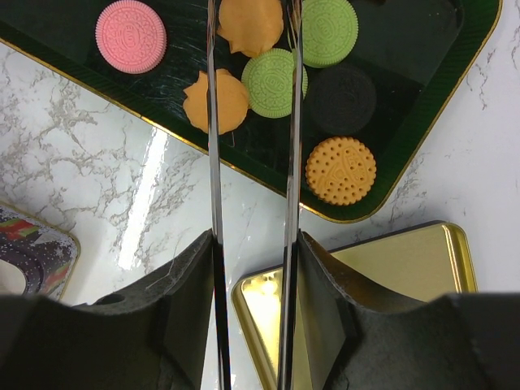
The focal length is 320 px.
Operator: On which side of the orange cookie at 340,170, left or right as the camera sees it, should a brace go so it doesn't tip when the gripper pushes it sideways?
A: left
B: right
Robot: B
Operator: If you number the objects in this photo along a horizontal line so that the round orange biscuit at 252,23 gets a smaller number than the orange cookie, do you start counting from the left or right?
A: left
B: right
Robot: A
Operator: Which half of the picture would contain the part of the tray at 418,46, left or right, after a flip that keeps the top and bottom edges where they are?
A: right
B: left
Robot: B
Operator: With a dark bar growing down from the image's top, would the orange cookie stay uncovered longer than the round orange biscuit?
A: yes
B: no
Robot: A
